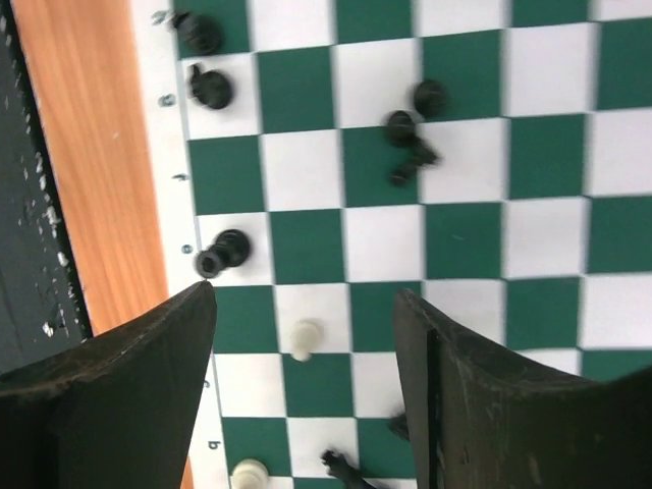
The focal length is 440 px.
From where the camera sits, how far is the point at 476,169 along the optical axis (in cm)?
20.0

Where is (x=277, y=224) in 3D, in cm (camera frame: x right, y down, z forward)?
(-2.4, -1.0, 21.5)

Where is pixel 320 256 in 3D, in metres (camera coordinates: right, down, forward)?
(-0.003, 0.006, 0.216)

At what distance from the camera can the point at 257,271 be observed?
221mm

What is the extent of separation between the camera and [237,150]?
20.9cm

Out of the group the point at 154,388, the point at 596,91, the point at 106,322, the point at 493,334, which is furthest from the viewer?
the point at 106,322

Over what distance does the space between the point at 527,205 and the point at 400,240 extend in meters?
0.060

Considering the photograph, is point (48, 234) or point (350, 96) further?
point (48, 234)

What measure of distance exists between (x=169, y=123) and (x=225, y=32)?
5.0cm

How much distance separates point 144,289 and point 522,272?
191 millimetres

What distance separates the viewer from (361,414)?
0.231m

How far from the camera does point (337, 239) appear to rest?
213 millimetres

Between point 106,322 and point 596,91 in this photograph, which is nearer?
point 596,91

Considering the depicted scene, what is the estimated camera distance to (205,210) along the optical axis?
0.217 metres

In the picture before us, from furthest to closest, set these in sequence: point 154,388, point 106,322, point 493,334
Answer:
point 106,322 > point 493,334 > point 154,388

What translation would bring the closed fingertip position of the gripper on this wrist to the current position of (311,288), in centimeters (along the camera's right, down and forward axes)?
(0.1, 0.5, 7.0)

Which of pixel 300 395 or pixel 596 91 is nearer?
pixel 596 91

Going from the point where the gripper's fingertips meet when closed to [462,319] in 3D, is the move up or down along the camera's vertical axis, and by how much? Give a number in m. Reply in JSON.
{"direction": "down", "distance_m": 0.020}

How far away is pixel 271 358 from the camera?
229 millimetres

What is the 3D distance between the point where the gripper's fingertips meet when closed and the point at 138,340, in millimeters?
64

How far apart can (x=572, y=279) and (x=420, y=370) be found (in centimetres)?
13.7

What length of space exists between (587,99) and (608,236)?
63mm

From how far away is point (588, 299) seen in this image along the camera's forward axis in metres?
0.207

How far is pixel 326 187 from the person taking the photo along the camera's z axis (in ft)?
0.685

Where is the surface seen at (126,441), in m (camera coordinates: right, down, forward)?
(-0.038, 0.037, 0.082)

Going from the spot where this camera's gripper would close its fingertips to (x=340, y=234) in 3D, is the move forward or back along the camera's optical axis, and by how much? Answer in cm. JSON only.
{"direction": "forward", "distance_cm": 6.3}

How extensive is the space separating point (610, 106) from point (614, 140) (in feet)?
0.048
